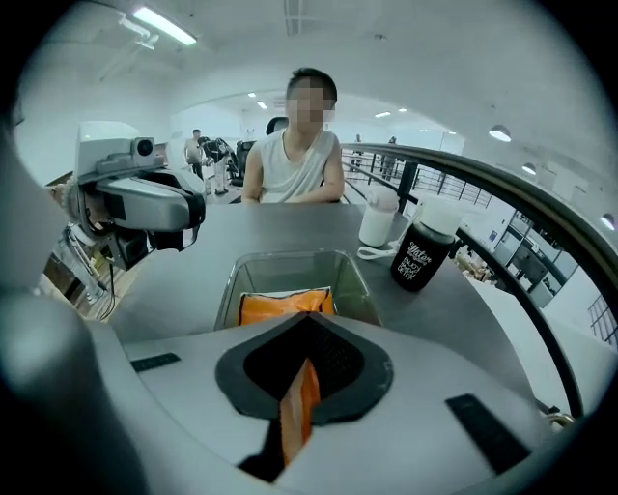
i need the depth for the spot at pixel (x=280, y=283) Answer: 186 millimetres, roughly.
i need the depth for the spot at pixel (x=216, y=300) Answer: 214 millimetres, roughly.
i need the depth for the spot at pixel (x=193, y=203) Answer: 77 millimetres, roughly.
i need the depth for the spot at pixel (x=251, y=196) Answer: 648 millimetres, roughly.
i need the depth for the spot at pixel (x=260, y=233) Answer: 380 millimetres, roughly.
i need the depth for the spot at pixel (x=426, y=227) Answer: 196 millimetres, roughly.
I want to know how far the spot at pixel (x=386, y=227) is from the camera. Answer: 315 millimetres from the camera.
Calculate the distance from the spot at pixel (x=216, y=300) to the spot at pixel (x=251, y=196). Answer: It's about 552 millimetres.
